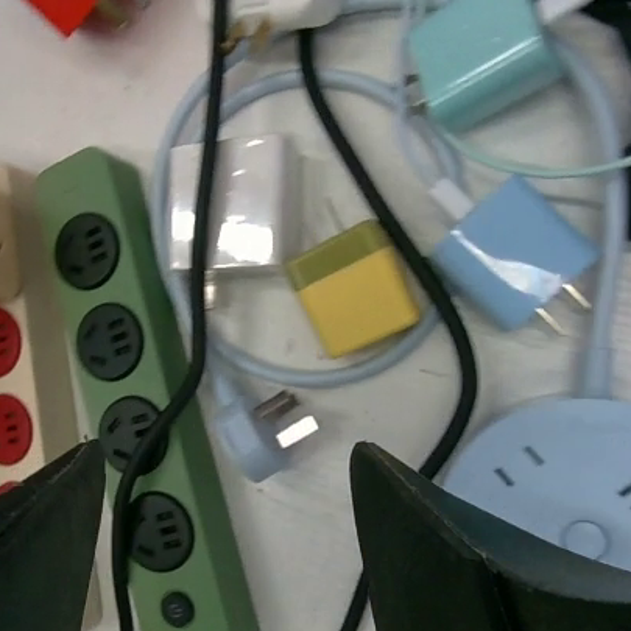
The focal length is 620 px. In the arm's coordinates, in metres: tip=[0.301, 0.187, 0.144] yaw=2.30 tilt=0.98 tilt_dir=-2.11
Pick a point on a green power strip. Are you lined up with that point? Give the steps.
Green power strip: at (190, 591)
Spot straight below the gripper: (352, 434)
Error right in the image ≈ -0.068 m
Error up in the image ≈ -0.070 m
Image right, in the arm's axes = (cos(yaw), sin(yaw)) = (cos(2.30), sin(2.30)) = (-0.666, 0.746)
Image up, in the arm's axes = (-sin(yaw), cos(yaw)) = (-0.746, -0.666)
Move = error right × image right + error up × image up = -0.068 × (-0.666, 0.746) + (-0.070) × (-0.746, -0.666) = (0.098, -0.004) m
New position = tip + move = (0.301, 0.187) + (0.098, -0.004) = (0.399, 0.183) m
Distance to move = √(0.098² + (-0.004)²) = 0.098 m
Lined up (within 0.02 m)? 0.098 ≥ 0.02, so no
